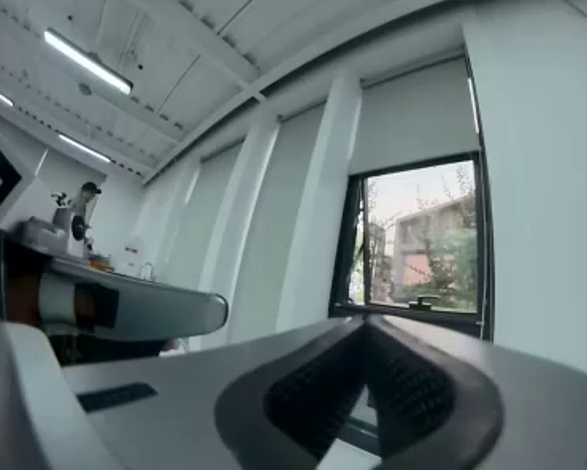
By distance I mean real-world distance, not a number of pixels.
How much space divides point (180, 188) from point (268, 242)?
7.137 ft

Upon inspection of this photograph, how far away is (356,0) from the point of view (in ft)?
3.570

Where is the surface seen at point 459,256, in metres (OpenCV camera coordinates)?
(0.760, 0.124, 0.943)

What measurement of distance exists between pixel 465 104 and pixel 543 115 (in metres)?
0.497

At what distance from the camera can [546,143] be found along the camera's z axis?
0.422 m

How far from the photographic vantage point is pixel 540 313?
38.5 cm

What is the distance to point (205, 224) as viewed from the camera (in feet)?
8.301

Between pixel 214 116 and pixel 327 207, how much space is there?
204.9cm

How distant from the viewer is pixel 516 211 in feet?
1.559

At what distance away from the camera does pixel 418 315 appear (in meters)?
0.886

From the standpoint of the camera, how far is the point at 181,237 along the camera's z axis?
294.1cm

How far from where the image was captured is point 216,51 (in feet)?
5.568

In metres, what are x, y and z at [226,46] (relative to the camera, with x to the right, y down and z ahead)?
(-0.675, -1.534, 1.729)

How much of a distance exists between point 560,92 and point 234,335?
85.65 inches

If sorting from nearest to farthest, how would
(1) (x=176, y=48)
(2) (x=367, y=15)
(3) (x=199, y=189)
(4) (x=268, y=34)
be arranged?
(2) (x=367, y=15), (4) (x=268, y=34), (1) (x=176, y=48), (3) (x=199, y=189)

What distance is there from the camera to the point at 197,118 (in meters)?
2.898

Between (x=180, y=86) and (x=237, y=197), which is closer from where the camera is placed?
(x=237, y=197)

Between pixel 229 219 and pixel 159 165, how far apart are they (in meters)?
3.495

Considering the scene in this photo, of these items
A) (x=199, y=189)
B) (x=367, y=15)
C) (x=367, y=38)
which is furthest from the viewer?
(x=199, y=189)

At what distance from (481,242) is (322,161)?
834 millimetres

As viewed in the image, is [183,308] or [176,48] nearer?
[183,308]

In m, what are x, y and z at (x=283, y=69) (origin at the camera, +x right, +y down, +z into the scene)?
(-0.151, -1.275, 1.652)

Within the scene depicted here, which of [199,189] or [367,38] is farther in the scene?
[199,189]
